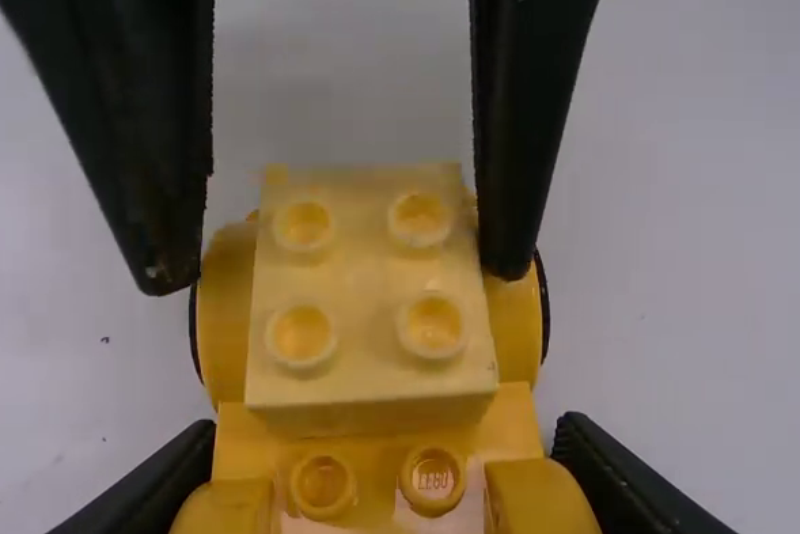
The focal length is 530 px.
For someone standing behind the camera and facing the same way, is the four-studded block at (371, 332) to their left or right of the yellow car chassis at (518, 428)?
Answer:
left
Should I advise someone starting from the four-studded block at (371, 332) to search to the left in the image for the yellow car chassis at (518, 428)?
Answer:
no
